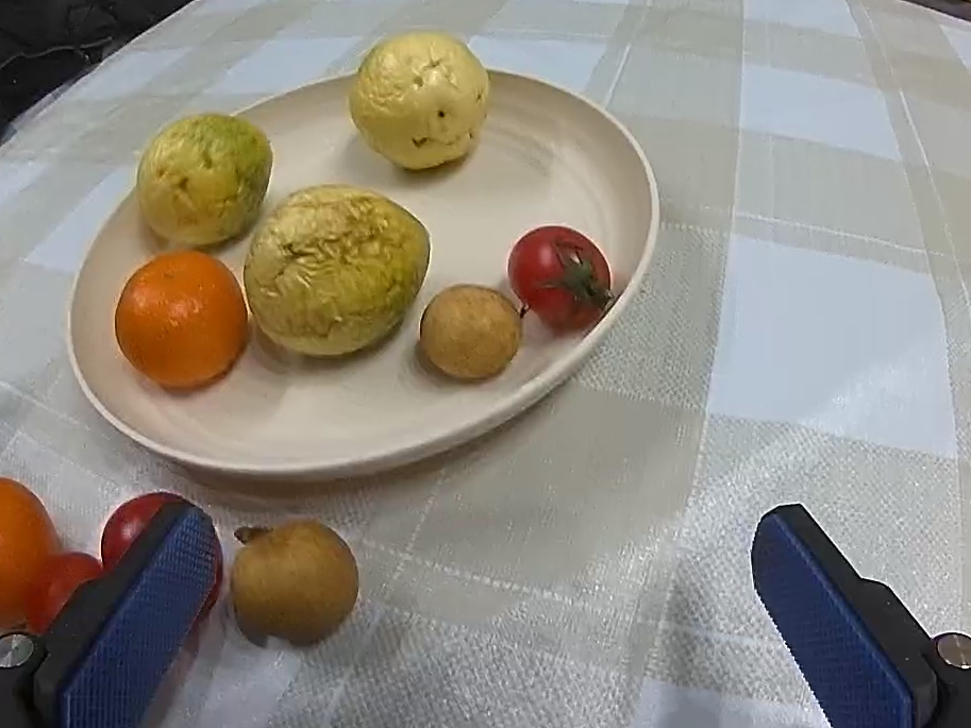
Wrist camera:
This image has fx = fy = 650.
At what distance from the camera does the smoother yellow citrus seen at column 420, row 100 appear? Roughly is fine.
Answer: Depth: 9 inches.
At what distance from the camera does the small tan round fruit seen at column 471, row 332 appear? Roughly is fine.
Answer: Depth: 7 inches.
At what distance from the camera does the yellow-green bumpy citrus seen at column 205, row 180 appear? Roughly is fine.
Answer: Depth: 8 inches.
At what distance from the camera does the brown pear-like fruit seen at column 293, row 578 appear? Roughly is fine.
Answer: Depth: 5 inches.
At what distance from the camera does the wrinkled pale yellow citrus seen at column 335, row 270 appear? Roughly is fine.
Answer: Depth: 7 inches.
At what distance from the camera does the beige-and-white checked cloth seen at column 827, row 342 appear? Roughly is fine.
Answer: Depth: 7 inches.
